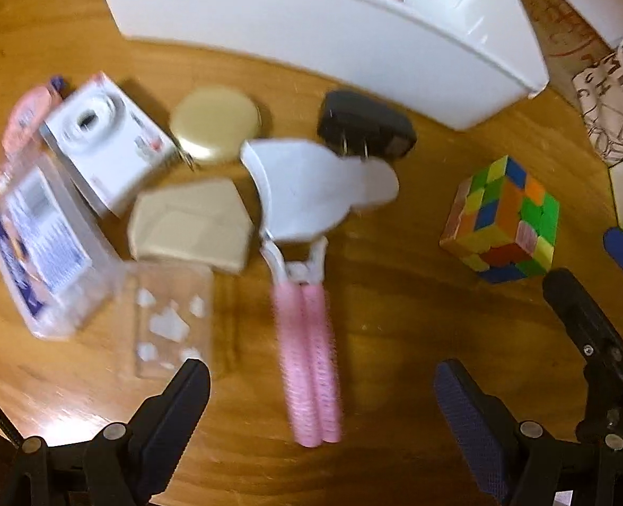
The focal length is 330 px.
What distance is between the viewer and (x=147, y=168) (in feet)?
0.508

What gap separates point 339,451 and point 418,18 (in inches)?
9.67

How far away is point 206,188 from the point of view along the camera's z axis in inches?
6.16

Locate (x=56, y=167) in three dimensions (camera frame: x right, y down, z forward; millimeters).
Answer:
(-140, -50, 135)

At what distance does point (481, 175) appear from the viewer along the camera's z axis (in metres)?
0.184

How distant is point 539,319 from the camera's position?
8.44 inches

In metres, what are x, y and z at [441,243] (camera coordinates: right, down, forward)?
(0.085, -0.007, 0.201)

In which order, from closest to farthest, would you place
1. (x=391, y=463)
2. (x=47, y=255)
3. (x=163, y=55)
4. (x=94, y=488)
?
(x=94, y=488) → (x=47, y=255) → (x=391, y=463) → (x=163, y=55)

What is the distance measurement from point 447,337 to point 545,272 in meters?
0.076

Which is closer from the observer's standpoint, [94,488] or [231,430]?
[94,488]

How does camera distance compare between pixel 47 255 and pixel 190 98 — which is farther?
pixel 190 98

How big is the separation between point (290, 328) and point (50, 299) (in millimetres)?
121

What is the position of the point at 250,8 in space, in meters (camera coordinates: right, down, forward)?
(-0.037, -0.148, 0.153)

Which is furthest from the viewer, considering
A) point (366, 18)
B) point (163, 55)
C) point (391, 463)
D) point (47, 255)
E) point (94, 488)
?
point (163, 55)

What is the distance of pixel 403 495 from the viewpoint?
0.537 feet

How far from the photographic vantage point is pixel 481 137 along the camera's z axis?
23.7 centimetres

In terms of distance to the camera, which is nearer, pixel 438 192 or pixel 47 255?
pixel 47 255

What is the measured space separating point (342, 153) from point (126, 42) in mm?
200

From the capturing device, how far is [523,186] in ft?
0.530

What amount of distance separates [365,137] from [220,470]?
0.210 meters

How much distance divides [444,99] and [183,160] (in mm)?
175

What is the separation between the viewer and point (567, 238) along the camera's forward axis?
242mm

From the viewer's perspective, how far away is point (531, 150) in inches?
9.95
